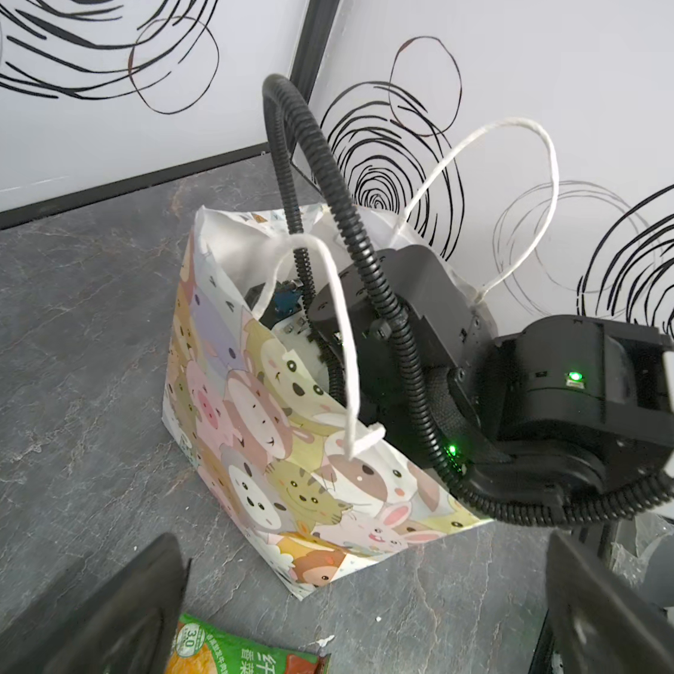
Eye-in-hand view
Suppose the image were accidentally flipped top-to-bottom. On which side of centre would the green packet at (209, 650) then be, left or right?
Left
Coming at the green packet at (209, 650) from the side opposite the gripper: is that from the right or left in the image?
Left
